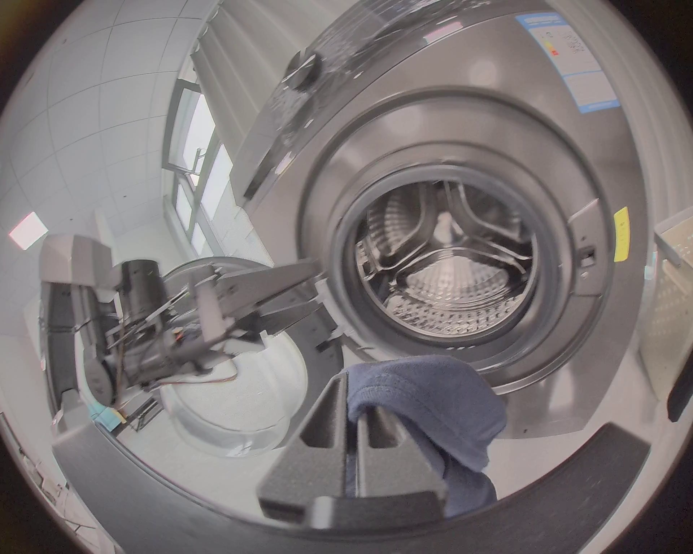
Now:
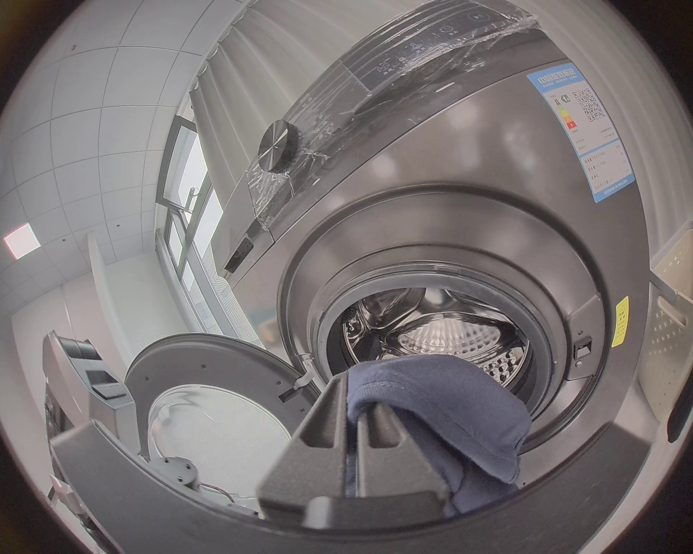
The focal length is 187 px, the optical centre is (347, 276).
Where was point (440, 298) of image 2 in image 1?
[449, 237]
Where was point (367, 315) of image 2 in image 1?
[378, 255]
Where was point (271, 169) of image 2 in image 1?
[296, 87]
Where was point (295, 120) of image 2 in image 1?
[320, 48]
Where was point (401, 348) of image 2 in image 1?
[409, 290]
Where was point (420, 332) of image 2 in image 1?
[428, 272]
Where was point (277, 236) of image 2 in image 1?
[299, 148]
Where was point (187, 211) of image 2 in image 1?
[194, 173]
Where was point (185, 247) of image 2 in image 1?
[194, 210]
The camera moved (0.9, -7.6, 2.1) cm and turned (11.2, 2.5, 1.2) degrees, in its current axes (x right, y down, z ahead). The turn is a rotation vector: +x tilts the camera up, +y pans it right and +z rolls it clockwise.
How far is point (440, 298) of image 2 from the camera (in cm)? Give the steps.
Same point in image 1: (449, 237)
Lens distortion: too large to triangulate
Depth ≈ 44.7 cm
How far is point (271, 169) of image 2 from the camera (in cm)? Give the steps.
Same point in image 1: (296, 87)
Lens distortion: too large to triangulate
Depth ≈ 17.4 cm
